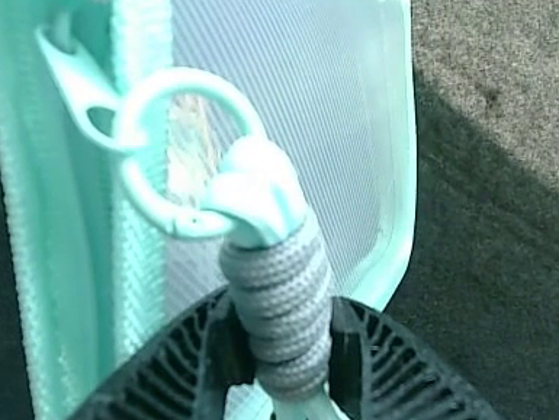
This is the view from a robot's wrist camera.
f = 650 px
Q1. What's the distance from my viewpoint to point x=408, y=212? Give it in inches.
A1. approx. 12.1in

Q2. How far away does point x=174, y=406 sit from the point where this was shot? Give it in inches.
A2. approx. 4.1in

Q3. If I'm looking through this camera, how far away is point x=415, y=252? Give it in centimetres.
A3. approx. 30.4cm

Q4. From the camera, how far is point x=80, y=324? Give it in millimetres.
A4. approx. 134mm

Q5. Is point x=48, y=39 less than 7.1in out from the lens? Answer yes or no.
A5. yes

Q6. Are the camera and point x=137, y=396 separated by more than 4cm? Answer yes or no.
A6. yes

